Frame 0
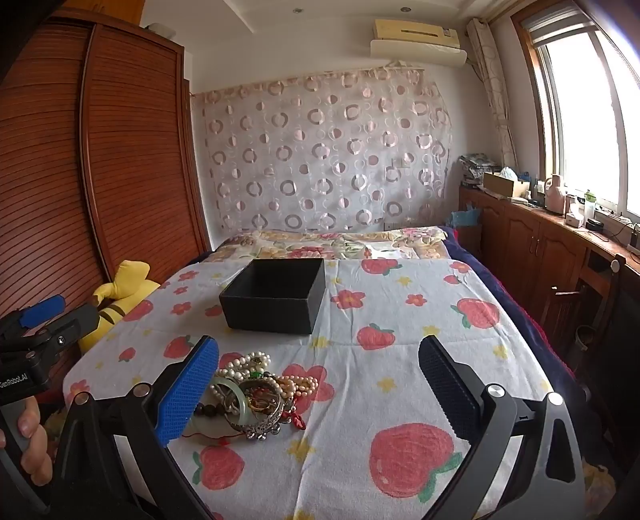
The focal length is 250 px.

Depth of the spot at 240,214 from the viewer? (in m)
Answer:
Close to 2.27m.
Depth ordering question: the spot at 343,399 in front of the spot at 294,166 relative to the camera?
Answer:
Yes.
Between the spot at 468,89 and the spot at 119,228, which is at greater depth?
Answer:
It would be the spot at 468,89.
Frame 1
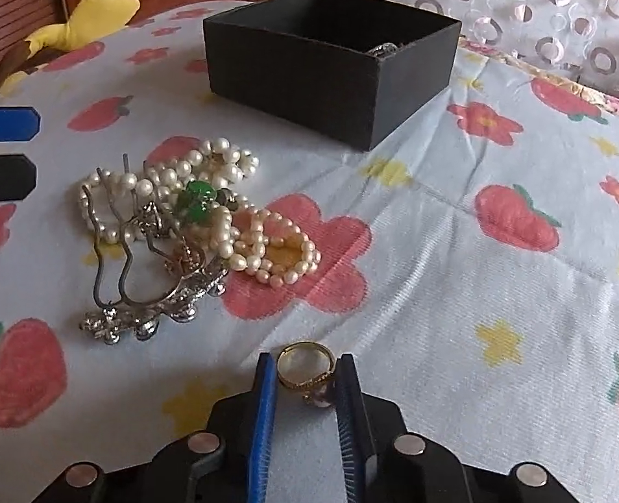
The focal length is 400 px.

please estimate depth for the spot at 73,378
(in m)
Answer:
Roughly 0.12m.
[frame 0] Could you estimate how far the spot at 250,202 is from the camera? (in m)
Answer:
About 2.22m.
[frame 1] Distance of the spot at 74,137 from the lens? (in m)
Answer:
Depth: 0.23m.
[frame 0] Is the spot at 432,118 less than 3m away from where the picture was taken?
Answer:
Yes.
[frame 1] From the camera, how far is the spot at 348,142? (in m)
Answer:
Looks like 0.22m.
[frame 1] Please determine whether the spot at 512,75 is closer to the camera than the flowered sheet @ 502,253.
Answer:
No.
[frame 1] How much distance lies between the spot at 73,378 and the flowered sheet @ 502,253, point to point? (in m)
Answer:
roughly 0.19m
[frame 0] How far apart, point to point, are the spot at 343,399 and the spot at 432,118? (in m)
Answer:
approx 2.31m
